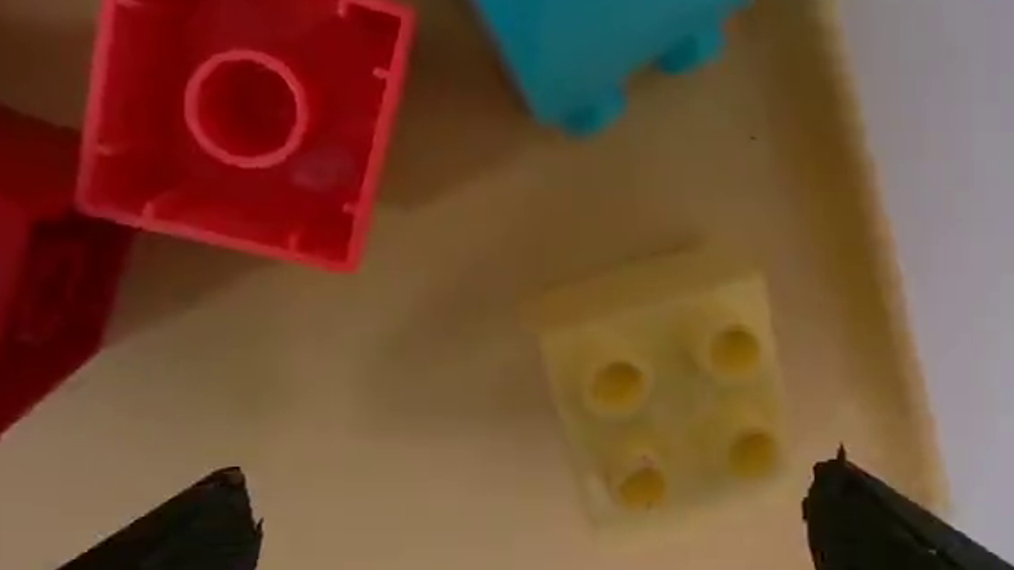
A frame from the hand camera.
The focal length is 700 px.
- Depth-wise, the pale yellow block at (669, 396) or the dark red block at (0, 280): which comes first?
1: the pale yellow block
2: the dark red block
- 2: the dark red block
- Check whether the width of the pale yellow block at (669, 396) is under 60 mm.
1: No
2: Yes
- 2: Yes
